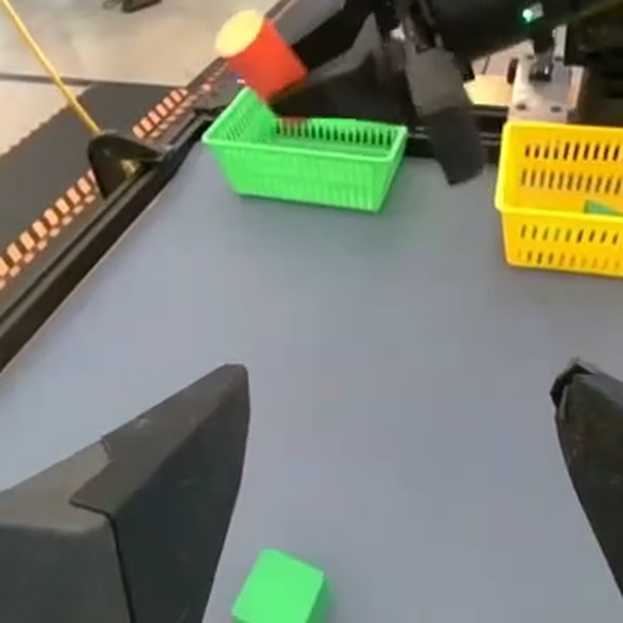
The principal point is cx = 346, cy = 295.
- Find the red cylinder in the camera frame (x right, y up, z backward) and report its coordinates in centimeters.
= (-4.4, 12.0, -29.8)
